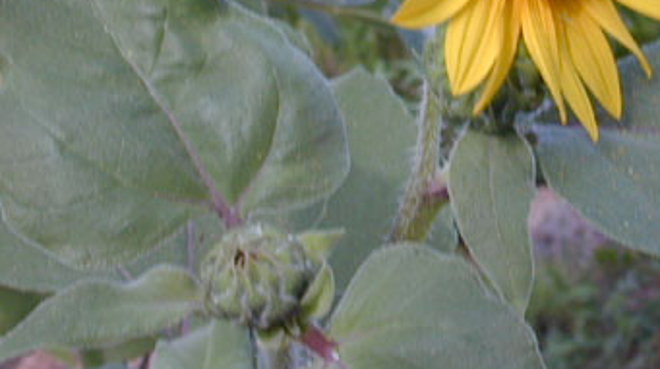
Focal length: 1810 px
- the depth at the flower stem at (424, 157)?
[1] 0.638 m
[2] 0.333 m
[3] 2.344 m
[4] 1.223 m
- 2
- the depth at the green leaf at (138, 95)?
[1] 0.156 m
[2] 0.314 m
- 2
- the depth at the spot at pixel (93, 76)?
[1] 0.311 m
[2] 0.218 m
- 1
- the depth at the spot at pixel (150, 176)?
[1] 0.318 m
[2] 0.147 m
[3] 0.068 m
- 1
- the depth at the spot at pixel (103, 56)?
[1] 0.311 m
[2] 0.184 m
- 1
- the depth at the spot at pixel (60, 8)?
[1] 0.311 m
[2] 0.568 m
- 1
